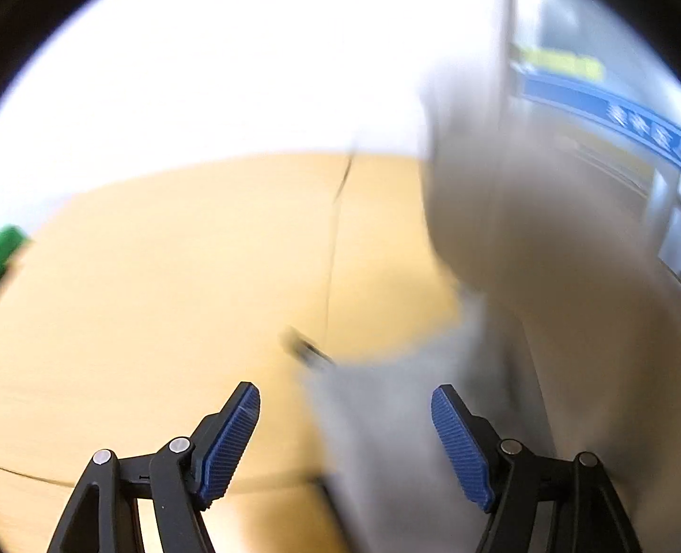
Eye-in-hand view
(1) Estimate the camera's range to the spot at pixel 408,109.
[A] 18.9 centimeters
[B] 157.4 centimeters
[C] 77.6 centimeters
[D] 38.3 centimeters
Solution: C
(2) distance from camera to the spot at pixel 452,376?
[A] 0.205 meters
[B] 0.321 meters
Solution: A
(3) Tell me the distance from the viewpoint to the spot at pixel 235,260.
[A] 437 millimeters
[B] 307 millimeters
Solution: B
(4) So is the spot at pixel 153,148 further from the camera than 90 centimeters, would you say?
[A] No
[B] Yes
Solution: A
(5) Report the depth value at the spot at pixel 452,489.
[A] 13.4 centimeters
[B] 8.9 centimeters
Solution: A
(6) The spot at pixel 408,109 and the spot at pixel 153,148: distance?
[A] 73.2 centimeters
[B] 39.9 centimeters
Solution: A
